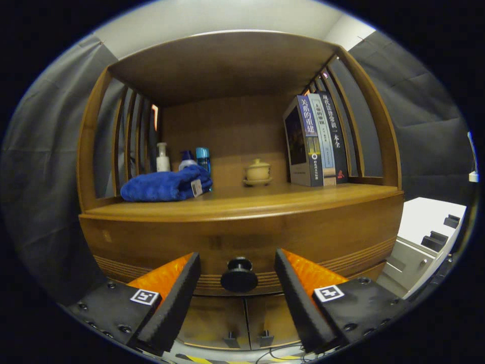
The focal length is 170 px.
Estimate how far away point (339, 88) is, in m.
0.285
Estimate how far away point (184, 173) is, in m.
0.338
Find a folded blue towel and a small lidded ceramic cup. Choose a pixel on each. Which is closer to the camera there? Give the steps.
Folded blue towel: pixel (164, 185), depth ≈ 29.3 cm
Small lidded ceramic cup: pixel (256, 172), depth ≈ 46.7 cm
Depths: 29.3 < 46.7
Closer: folded blue towel
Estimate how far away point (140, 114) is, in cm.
40.6
